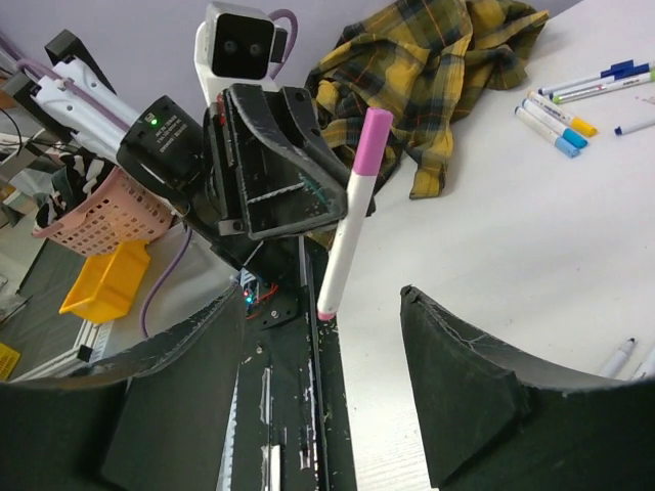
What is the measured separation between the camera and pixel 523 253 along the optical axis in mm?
425

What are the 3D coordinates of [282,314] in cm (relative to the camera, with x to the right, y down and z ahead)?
(-6.1, 9.3, 55.0)

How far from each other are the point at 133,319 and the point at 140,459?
2.600 feet

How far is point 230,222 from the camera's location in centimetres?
25.6

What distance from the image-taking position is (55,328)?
2914mm

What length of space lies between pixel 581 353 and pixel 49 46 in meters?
0.584

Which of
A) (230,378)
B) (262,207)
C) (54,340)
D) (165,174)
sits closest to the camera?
(230,378)

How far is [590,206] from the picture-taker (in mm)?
414

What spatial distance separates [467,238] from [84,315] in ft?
2.425

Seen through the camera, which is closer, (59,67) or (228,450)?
(59,67)

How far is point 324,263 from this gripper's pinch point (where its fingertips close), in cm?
43.5

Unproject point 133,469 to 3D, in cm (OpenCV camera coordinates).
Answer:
(-3.3, 3.8, 6.7)

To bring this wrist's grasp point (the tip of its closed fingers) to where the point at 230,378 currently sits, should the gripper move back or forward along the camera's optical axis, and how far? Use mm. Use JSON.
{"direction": "back", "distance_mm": 26}

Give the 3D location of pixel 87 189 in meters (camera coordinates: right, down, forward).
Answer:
(-0.513, -0.122, 0.848)

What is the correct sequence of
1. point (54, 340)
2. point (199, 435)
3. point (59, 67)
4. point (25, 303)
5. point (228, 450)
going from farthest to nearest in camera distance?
point (25, 303)
point (54, 340)
point (228, 450)
point (59, 67)
point (199, 435)

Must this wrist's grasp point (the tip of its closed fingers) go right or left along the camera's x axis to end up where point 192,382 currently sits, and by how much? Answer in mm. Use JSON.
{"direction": "left", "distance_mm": 28}

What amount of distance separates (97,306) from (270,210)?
2.190 ft

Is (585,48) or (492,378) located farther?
(585,48)

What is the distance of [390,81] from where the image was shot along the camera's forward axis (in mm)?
606

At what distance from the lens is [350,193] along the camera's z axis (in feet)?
0.644

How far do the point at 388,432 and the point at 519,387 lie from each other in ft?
1.220

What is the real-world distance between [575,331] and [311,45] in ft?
1.938

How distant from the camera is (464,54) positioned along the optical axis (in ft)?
1.861

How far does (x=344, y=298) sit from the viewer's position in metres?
0.524

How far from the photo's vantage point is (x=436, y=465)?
10.2 centimetres

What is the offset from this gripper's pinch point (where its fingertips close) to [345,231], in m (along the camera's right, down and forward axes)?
(0.011, -0.025, 0.055)

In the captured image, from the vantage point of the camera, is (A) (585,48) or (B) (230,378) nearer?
(B) (230,378)
